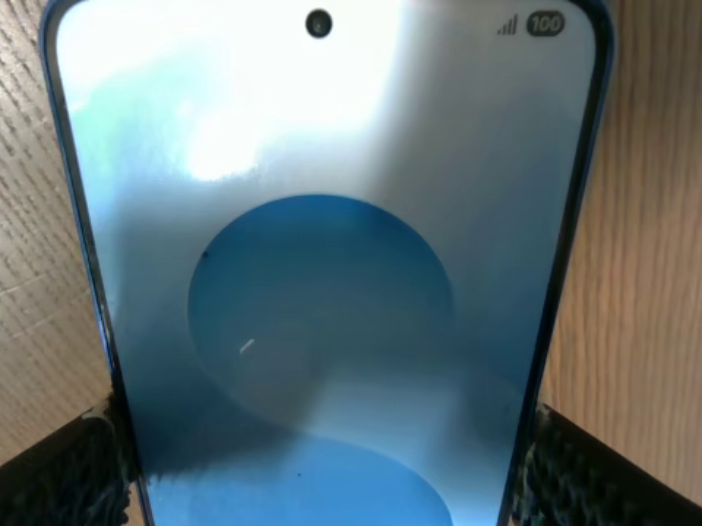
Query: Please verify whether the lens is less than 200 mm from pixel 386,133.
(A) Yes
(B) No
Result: (A)
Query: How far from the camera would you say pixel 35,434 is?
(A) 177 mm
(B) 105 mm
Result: (A)
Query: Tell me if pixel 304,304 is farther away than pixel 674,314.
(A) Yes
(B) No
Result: (B)
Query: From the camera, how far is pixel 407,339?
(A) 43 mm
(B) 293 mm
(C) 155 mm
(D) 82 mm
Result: (D)
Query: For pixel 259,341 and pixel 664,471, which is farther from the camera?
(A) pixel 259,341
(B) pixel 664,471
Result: (B)
